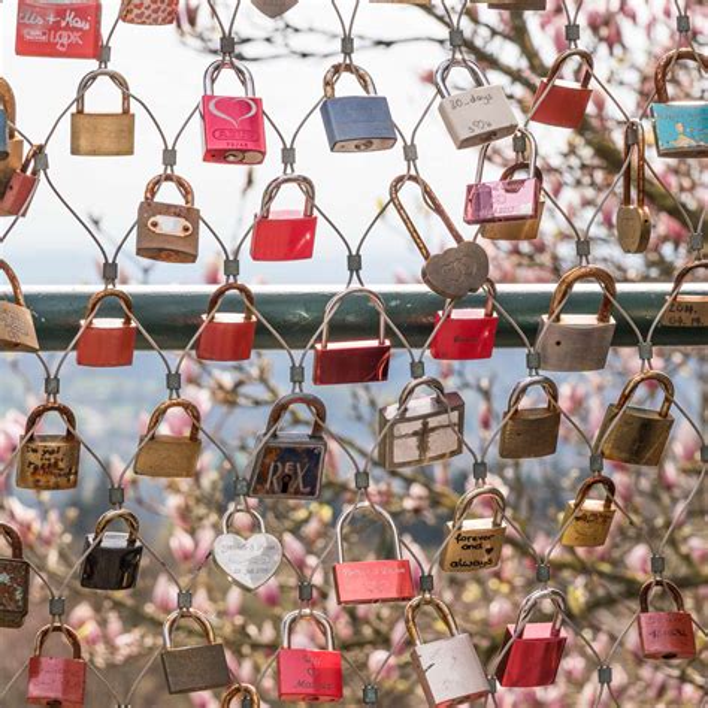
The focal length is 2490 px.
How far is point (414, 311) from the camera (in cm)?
159.6
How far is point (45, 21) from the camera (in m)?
1.509
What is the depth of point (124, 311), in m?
1.557
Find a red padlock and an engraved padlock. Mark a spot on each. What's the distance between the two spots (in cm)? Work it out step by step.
Red padlock: at (232, 120), depth: about 153.0 cm
Engraved padlock: at (451, 260), depth: about 152.1 cm
Gap in the image plane: about 16.0 cm
Depth gap = 153.0 - 152.1 = 0.9 cm
Straight-line distance = sqrt(gap in the image plane^2 + depth gap^2) = sqrt(16.0^2 + 0.9^2) = 16.0 cm
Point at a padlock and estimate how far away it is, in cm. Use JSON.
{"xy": [628, 209], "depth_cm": 159.9}
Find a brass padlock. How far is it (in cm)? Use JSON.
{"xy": [638, 424], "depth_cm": 161.8}
